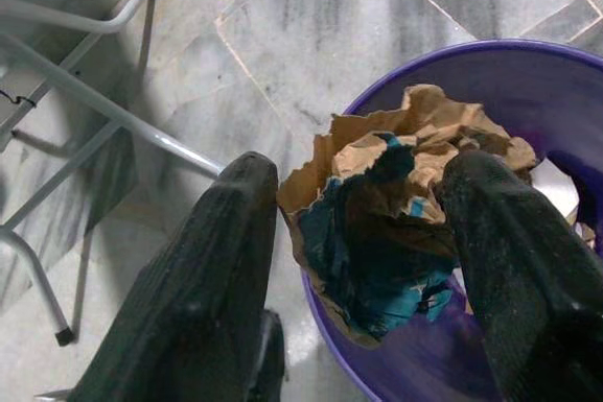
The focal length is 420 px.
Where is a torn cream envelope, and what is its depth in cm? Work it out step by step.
Position in the image: (440, 125)
Opposite edges: (326, 136), (453, 254)
Apparent size = √((453 - 326)² + (254 - 136)²) = 173 px
Actual size ≈ 4.7 cm
Distance from the camera = focal length × actual size / apparent size = 420 × 4.7 / 173 = 11.4 cm
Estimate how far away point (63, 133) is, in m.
1.05
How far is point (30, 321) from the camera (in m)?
0.95
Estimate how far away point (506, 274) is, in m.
0.07
